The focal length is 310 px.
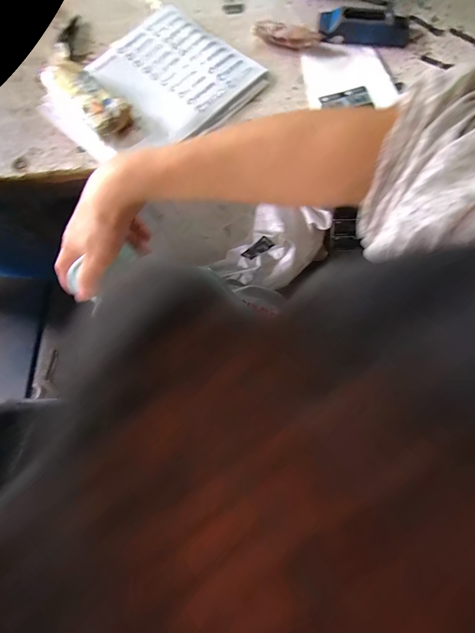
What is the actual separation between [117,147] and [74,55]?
0.667ft

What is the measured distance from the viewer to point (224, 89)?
0.433 m

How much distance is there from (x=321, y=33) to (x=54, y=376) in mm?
1104

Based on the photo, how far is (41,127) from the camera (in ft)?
1.431

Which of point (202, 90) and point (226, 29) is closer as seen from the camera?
point (202, 90)

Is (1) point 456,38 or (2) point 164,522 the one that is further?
(2) point 164,522

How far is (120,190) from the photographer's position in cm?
22.6

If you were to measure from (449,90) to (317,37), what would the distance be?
15.51 inches

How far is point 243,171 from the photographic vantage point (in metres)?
0.215

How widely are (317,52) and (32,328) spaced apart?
104.5 centimetres

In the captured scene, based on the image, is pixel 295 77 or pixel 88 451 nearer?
pixel 295 77

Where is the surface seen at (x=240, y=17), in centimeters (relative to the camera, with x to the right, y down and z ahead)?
(0.4, -46.7, 48.3)

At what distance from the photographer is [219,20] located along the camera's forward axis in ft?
1.597

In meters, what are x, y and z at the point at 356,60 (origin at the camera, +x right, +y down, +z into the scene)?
(0.172, -0.370, 0.447)

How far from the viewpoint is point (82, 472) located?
612 millimetres

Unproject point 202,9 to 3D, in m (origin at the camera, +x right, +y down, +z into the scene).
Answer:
(-0.055, -0.487, 0.490)

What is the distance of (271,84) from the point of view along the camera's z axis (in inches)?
17.64

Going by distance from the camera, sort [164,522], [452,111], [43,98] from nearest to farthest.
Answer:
[452,111]
[43,98]
[164,522]

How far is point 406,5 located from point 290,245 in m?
0.405

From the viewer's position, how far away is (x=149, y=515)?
0.638 meters

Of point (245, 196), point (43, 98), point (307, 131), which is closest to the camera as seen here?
point (307, 131)

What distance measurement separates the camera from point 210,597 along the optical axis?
22.83 inches

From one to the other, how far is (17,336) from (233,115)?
0.925 metres
